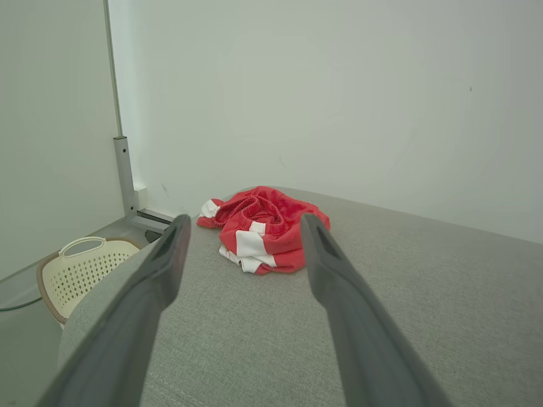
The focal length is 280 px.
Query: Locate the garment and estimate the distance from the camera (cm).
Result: (x=263, y=229), 35.1 cm
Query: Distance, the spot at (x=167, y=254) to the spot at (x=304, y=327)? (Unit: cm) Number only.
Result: 24.0
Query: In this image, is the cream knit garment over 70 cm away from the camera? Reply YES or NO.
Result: not in this picture
